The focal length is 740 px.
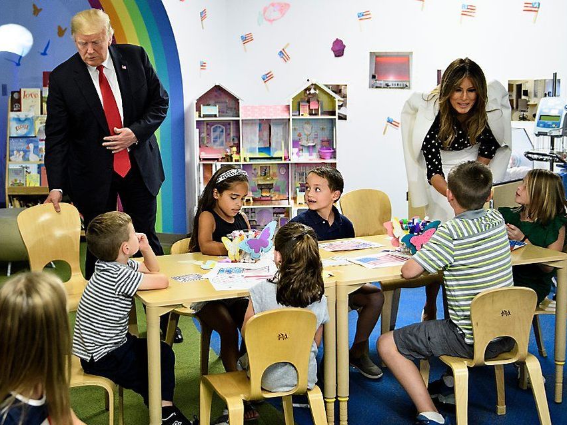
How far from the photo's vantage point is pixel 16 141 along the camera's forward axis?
23.3 ft

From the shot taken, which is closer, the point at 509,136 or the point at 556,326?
the point at 556,326

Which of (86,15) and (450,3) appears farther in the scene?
(450,3)

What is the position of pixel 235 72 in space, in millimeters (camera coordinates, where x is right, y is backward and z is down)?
(-424, -6582, -1240)

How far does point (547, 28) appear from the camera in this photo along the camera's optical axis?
17.7 ft

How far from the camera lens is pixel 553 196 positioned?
3.52m

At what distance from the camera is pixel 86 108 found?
3.56 m

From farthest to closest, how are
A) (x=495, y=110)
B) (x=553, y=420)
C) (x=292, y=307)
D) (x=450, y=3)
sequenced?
(x=450, y=3)
(x=495, y=110)
(x=553, y=420)
(x=292, y=307)

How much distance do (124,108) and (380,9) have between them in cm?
313

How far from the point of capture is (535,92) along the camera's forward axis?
5.50 meters

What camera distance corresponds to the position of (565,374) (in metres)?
3.65

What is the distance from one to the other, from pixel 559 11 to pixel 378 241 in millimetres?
2752

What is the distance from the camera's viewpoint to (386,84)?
6221 millimetres

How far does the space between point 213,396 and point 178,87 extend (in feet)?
12.2

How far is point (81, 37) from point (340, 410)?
6.54ft

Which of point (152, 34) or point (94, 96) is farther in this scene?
point (152, 34)

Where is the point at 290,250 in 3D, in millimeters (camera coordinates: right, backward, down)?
(26, -2635, 136)

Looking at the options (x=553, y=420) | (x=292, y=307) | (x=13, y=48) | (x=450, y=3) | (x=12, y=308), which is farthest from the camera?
(x=13, y=48)

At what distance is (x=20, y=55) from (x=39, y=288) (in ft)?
21.1

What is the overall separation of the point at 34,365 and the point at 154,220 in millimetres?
2157

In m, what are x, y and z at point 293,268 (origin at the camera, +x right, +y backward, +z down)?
(0.04, -2.62, 0.20)

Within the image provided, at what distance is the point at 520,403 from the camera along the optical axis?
3.32 metres

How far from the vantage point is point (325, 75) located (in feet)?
20.8
